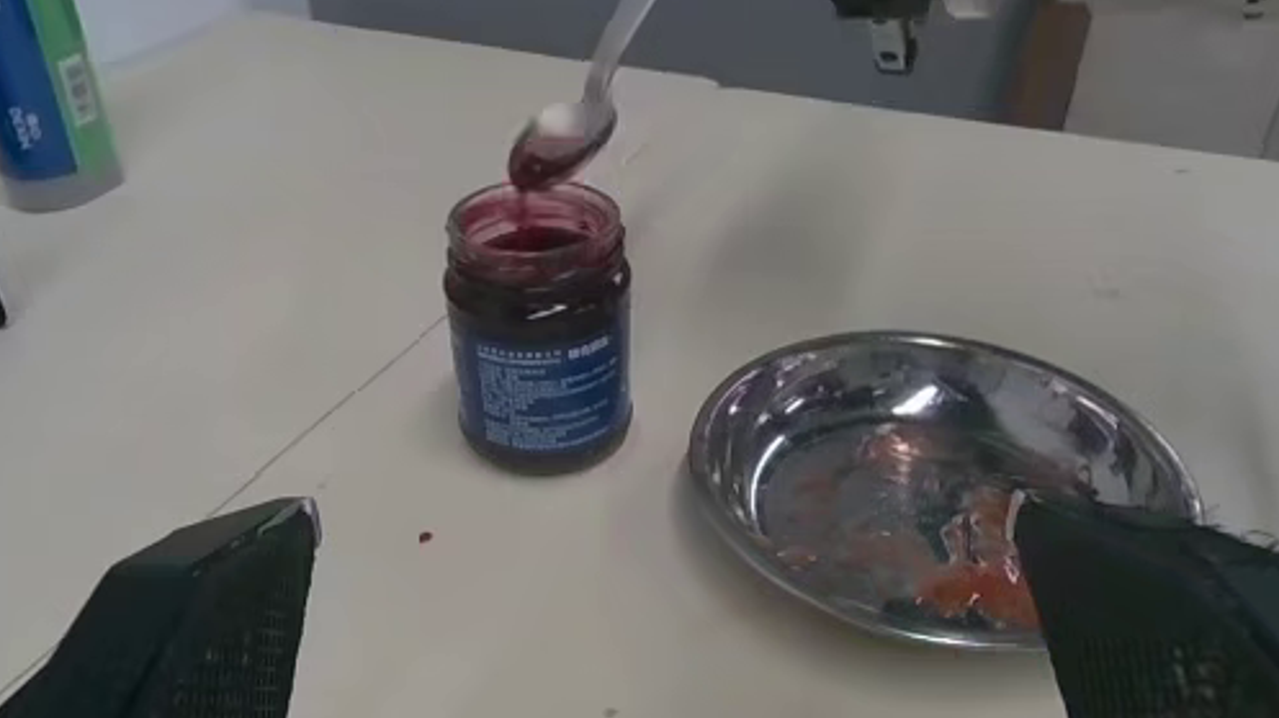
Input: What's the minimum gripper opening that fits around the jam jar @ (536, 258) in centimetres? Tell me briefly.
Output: roughly 5.2 centimetres
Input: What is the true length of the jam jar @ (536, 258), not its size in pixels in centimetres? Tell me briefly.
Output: 8.6 centimetres.
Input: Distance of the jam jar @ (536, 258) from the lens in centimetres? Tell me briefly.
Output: Maybe 28.4 centimetres.
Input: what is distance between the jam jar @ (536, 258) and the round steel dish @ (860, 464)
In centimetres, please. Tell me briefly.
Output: About 12.0 centimetres apart.
